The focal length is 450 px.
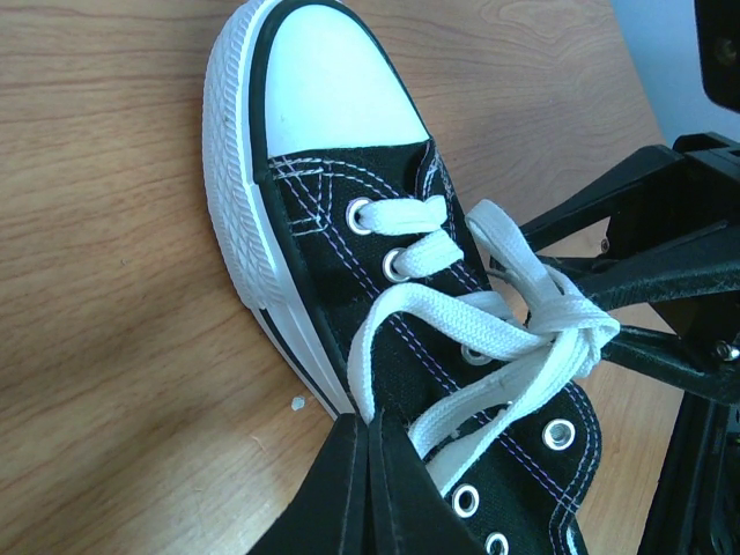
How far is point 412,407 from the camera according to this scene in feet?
0.40

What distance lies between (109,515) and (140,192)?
7.9cm

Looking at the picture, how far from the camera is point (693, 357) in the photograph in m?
0.15

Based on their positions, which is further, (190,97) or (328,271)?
(190,97)

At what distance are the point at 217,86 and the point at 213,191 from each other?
0.03 m

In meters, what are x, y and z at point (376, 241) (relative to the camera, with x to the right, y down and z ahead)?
(0.003, -0.010, 0.119)

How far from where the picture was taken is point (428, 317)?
108 mm

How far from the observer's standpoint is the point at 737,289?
0.435 ft

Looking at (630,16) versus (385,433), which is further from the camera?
(630,16)

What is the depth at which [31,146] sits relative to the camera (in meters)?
0.11

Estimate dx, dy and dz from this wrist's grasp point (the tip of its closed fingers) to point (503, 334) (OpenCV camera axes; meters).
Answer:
(0.033, -0.021, 0.016)

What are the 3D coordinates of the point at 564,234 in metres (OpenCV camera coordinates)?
(0.078, -0.018, 0.176)

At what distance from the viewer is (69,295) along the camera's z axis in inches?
4.14

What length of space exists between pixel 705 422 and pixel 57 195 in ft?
1.51

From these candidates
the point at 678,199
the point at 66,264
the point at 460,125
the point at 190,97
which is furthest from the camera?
the point at 460,125

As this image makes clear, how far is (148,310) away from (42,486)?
0.142 ft

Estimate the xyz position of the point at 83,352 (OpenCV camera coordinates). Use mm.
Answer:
(-66, 17, 104)

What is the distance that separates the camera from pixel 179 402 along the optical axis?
4.54 inches

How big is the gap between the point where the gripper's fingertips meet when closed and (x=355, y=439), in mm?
15

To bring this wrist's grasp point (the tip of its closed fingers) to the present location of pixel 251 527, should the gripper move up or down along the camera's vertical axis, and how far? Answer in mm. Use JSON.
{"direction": "down", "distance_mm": 32}

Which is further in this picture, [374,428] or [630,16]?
[630,16]

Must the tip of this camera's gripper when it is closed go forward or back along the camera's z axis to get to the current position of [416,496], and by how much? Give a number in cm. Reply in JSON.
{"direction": "back", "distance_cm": 3.4}

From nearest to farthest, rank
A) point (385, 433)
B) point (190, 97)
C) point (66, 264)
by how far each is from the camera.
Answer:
point (385, 433) < point (66, 264) < point (190, 97)

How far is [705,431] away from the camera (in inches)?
14.20

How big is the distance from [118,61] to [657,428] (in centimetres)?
36.5

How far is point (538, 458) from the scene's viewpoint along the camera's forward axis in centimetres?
13.2

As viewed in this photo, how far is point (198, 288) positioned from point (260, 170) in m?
0.04
